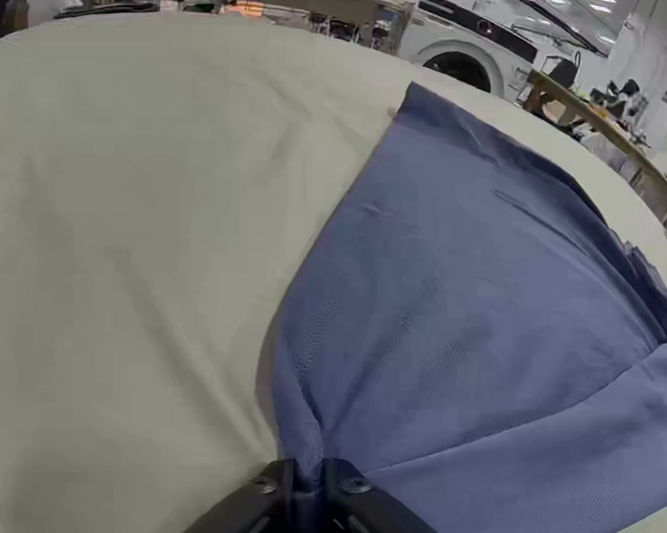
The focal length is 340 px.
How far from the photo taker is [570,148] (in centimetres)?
82.7

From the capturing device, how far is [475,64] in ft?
4.309

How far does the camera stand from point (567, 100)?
1.332 meters

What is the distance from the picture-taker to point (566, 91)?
1318 mm

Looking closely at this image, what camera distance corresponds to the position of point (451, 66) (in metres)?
1.342

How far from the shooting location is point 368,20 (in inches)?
52.04
